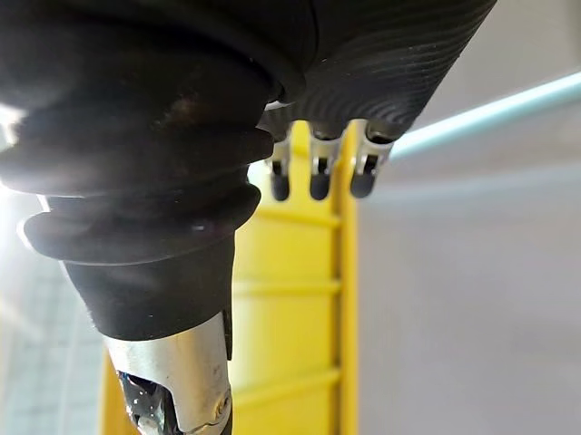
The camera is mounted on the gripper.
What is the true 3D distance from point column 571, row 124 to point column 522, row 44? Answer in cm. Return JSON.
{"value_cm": 23.1}
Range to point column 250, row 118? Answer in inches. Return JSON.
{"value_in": 2.5}
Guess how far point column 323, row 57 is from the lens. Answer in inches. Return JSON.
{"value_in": 2.6}
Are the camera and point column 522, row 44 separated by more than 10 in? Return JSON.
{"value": true}
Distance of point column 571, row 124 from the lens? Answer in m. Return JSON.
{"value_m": 0.568}
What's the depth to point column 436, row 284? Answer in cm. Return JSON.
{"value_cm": 75.1}
